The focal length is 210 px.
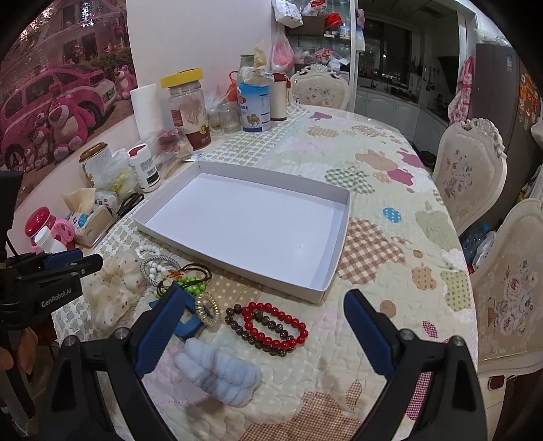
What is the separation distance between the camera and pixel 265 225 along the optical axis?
32.9cm

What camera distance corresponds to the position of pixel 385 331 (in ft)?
0.228

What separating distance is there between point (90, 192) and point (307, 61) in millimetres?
1725

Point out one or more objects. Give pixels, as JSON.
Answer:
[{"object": "white tray", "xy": [333, 244]}, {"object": "red bracelet", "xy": [277, 322]}]

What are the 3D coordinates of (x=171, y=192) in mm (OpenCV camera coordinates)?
(-188, -82, 399)

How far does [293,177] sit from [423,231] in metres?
0.275

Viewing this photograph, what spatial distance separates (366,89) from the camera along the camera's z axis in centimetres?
230.6

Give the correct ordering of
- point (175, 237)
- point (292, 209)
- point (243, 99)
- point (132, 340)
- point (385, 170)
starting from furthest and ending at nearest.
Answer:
point (243, 99) → point (385, 170) → point (292, 209) → point (175, 237) → point (132, 340)

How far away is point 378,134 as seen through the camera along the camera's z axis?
0.639 metres

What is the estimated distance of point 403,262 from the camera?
26.3 centimetres

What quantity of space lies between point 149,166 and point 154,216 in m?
0.133

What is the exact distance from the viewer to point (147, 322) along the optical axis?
77mm

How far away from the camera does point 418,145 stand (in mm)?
2274

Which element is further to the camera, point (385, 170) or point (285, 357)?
point (385, 170)

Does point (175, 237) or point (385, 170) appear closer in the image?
point (175, 237)

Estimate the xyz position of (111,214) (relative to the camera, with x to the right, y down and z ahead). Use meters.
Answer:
(-0.339, -0.040, 0.379)

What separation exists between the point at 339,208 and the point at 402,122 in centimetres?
334.2

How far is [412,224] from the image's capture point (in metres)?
0.317
